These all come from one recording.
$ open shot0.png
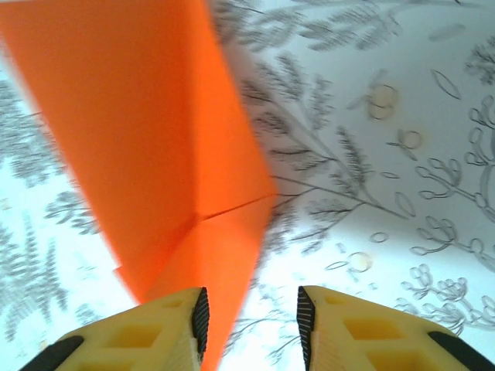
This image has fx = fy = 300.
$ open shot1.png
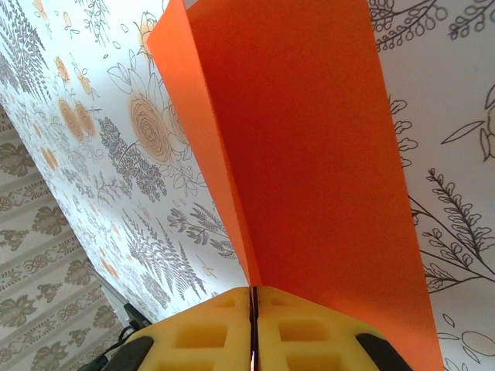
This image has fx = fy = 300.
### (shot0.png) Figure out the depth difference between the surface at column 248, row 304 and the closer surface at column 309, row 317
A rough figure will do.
66 mm.

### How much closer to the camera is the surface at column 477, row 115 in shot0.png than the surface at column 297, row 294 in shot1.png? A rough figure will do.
33 mm.

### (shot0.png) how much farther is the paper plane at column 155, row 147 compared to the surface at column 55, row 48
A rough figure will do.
31 mm.

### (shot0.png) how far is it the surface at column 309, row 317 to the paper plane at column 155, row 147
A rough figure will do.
88 mm.

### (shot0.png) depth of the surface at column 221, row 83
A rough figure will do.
136 mm.

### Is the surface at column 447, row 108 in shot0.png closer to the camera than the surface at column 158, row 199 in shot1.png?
Yes.

